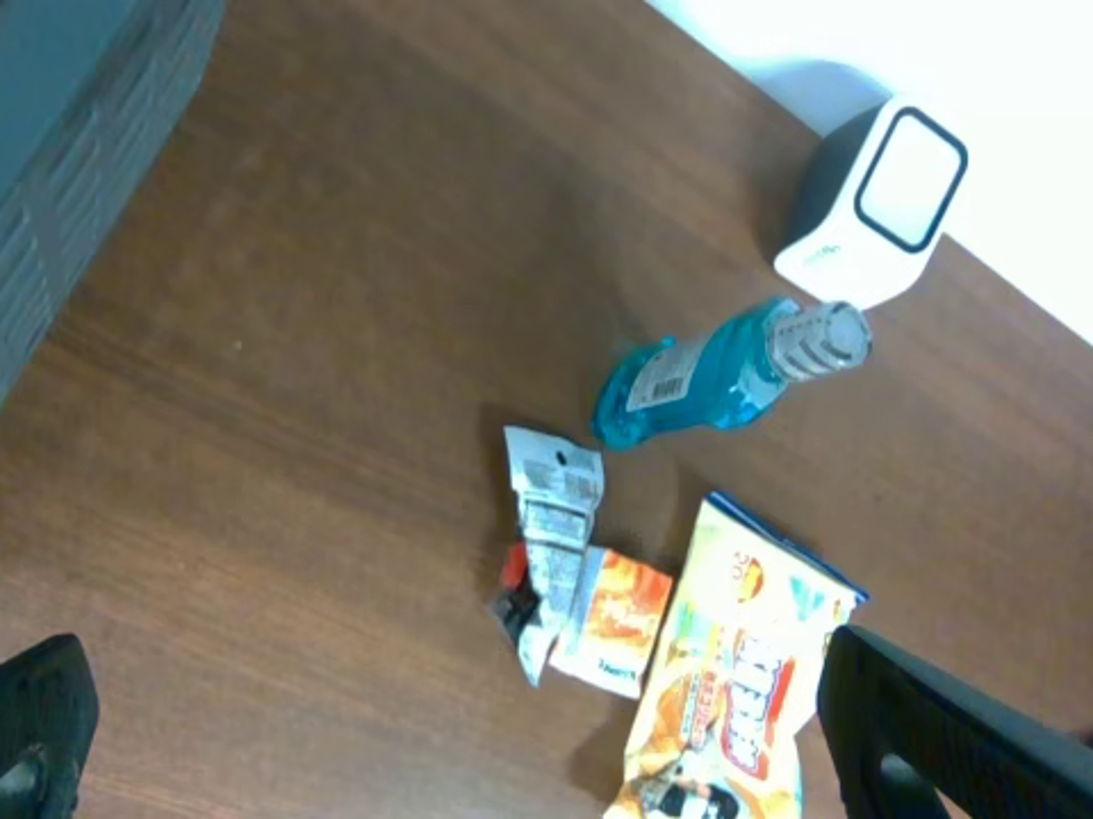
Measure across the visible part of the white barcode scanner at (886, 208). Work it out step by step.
Actual span ~ 10.0 cm
Opposite edges: (804, 177), (940, 230)
Span in the image = sqrt((940 - 804)**2 + (230 - 177)**2) = 146 px
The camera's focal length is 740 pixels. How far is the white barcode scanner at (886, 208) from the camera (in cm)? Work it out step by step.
Depth = focal length * actual span / span in the image = 740 * 10.0 / 146 = 50.7 cm
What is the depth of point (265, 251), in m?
0.408
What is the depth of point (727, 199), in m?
0.542
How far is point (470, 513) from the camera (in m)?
0.432
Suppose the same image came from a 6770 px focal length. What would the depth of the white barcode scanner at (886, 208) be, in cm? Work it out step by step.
Depth = focal length * actual span / span in the image = 6770 * 10.0 / 146 = 463.7 cm
